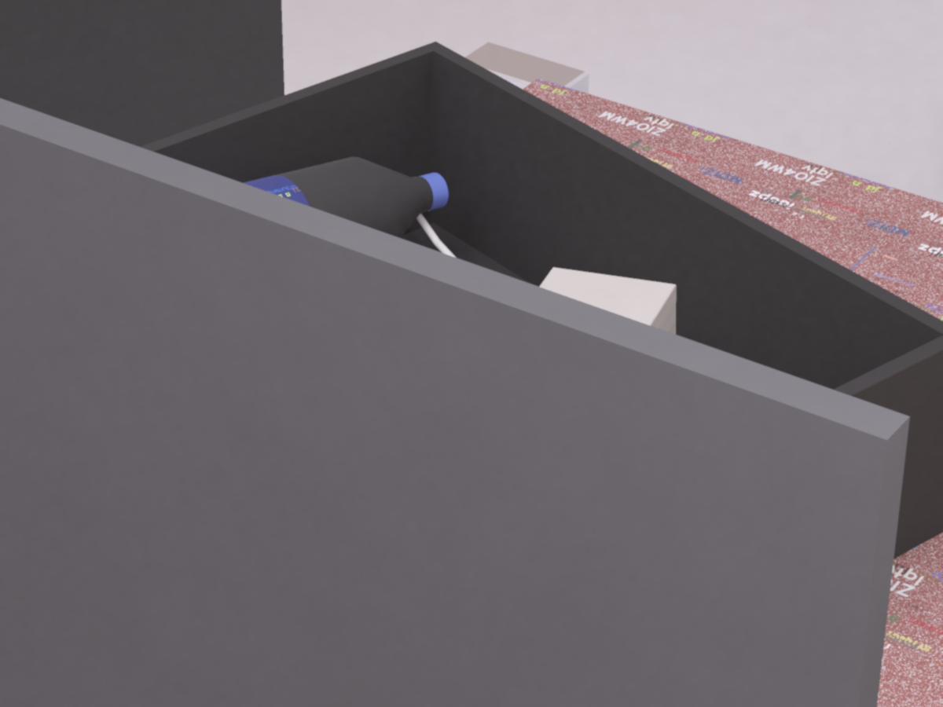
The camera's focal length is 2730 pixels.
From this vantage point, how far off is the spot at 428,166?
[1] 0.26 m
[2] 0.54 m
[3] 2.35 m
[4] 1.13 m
[3]
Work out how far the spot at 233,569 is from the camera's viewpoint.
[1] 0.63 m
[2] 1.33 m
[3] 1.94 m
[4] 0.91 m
[2]
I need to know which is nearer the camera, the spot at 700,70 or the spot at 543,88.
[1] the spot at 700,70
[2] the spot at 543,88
[2]
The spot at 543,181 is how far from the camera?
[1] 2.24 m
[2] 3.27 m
[1]
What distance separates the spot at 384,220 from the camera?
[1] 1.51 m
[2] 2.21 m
[2]
